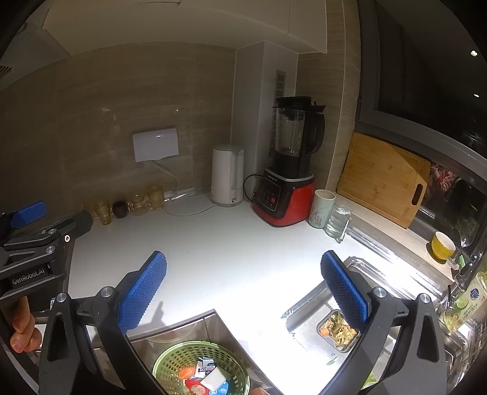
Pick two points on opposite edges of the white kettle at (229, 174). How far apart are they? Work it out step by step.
Physical size ≈ 13.3 cm
Edge pixels: (211, 174), (243, 175)
Size in pixels = sqrt((243 - 211)^2 + (175 - 174)^2) = 32 px
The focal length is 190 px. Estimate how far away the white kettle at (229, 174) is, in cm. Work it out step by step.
Depth = focal length * physical size / size in pixels = 190 * 13.3 / 32 = 79.0 cm
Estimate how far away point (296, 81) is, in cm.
71.2
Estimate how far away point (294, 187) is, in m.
0.66
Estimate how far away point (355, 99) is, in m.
0.62
